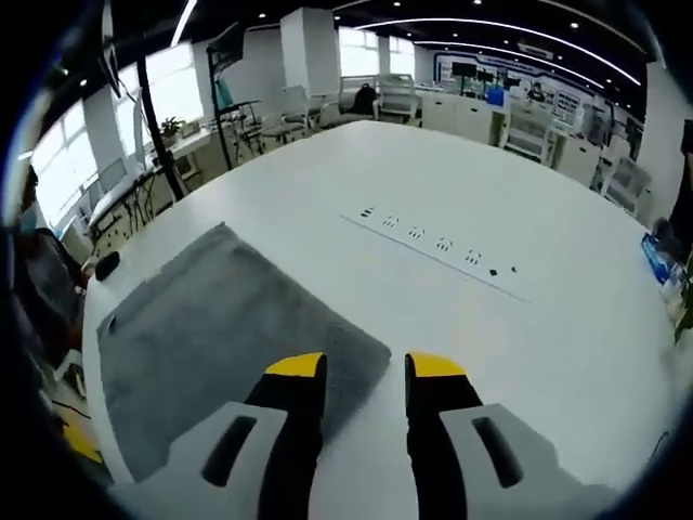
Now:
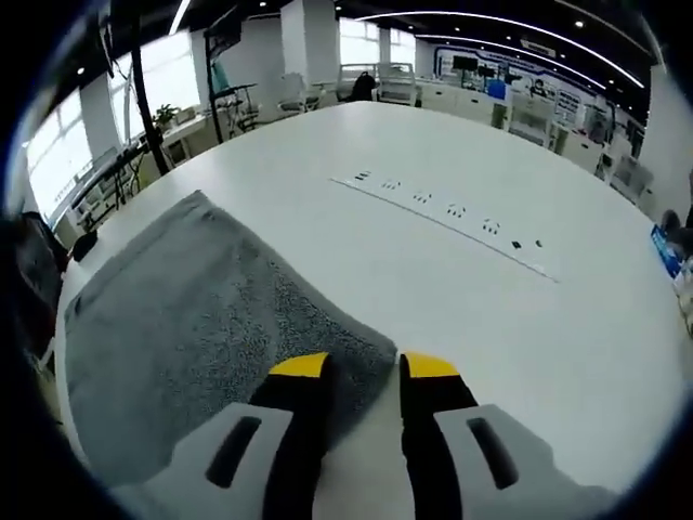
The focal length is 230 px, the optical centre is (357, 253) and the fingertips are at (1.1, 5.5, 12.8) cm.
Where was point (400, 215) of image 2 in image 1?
[396, 250]
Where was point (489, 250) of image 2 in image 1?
[472, 279]
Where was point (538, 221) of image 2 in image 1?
[521, 249]
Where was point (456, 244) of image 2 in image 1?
[443, 275]
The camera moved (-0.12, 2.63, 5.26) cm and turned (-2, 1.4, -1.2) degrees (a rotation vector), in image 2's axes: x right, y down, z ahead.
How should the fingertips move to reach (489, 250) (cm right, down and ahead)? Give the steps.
In image 1: (472, 279)
Lens distortion: too large to triangulate
Depth by eye ≈ 18.6 cm
Right of the camera ≈ 12.1 cm
Down from the camera ≈ -0.2 cm
From the fingertips = (right, down, depth) - fingertips = (12.1, -0.2, 18.6) - (1.1, 5.5, 12.8) = (11.0, -5.7, 5.8) cm
Between the fingers? no
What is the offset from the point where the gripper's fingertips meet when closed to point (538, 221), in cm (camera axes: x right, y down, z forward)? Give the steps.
In image 1: (521, 249)
Lens distortion: too large to triangulate
Depth by eye ≈ 21.7 cm
Right of the camera ≈ 22.4 cm
Down from the camera ≈ -3.9 cm
From the fingertips = (right, down, depth) - fingertips = (22.4, -3.9, 21.7) - (1.1, 5.5, 12.8) = (21.3, -9.4, 8.9) cm
Between the fingers? no
